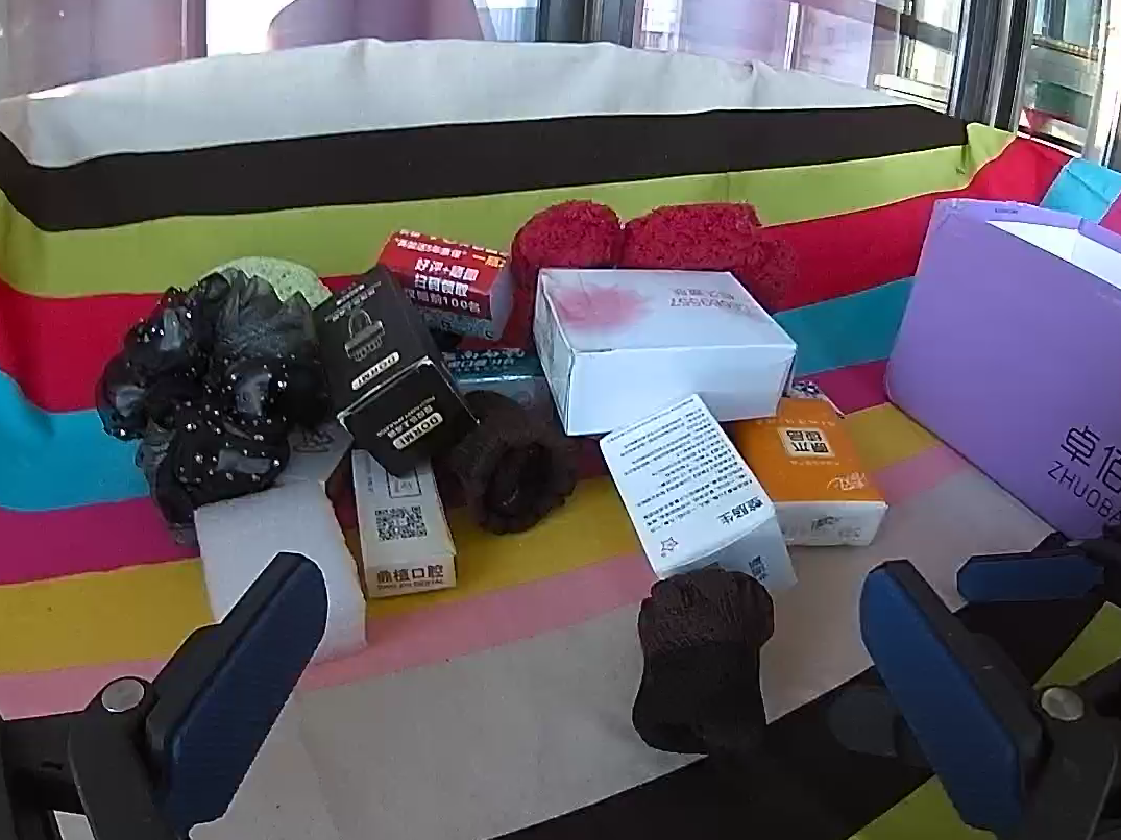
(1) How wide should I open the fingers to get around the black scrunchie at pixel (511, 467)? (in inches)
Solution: About 1.8 in.
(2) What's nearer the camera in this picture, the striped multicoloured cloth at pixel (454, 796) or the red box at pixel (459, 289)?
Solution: The striped multicoloured cloth.
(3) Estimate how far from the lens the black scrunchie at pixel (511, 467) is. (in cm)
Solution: About 22.6 cm.
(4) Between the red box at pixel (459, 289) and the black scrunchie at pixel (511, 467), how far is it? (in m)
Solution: About 0.088 m.
